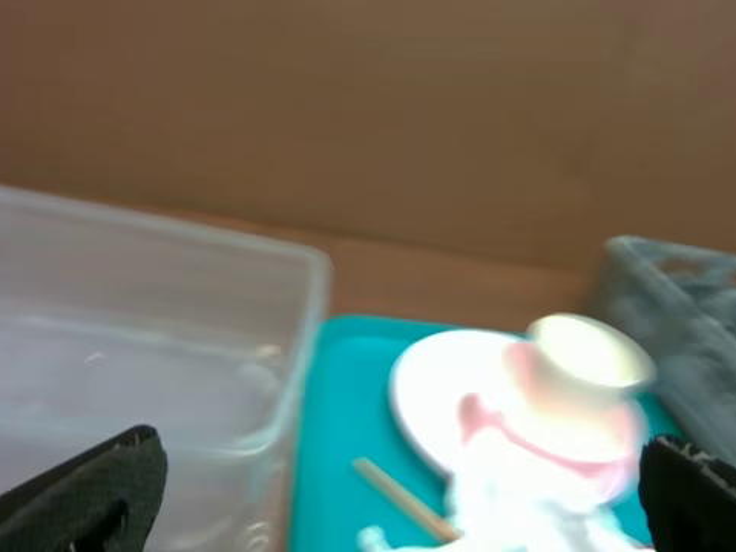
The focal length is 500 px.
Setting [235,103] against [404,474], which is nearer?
[404,474]

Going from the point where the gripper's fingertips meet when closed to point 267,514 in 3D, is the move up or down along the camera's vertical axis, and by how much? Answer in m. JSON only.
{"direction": "down", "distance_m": 0.100}

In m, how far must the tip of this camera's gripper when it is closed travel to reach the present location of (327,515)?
0.230

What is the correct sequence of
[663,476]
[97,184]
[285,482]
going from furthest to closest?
1. [97,184]
2. [285,482]
3. [663,476]

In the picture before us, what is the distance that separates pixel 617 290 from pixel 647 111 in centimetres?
24.1

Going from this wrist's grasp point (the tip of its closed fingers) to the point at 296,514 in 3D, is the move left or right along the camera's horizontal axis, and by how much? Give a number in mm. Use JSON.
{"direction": "left", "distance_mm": 46}

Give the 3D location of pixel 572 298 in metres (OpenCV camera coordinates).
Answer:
(0.262, 0.029, 0.620)

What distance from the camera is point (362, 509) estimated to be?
303mm

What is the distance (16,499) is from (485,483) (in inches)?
11.17

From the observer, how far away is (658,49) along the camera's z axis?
542 mm

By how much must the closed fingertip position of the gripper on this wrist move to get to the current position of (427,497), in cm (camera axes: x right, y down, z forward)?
(3.2, 10.9, 22.3)

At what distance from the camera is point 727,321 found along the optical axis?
0.584m

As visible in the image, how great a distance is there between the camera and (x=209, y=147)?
23.25 inches

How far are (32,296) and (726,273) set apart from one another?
0.704 meters

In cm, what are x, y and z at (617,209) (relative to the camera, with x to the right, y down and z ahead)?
(33.5, -9.0, 64.5)

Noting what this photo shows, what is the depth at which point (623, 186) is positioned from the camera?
62.8 centimetres

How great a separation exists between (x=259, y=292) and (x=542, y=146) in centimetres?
40.4

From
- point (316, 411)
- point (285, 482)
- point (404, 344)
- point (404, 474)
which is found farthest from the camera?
point (404, 344)

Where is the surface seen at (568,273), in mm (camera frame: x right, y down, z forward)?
(283, -3, 686)

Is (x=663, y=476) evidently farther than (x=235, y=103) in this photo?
No

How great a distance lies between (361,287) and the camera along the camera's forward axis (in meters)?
0.541

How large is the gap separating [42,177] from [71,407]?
38.3cm

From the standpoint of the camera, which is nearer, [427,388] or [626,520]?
[626,520]

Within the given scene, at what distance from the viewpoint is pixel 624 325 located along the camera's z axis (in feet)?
1.571

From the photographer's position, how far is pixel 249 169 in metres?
0.605

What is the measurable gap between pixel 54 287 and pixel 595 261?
0.633 meters

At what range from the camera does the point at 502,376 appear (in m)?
0.364
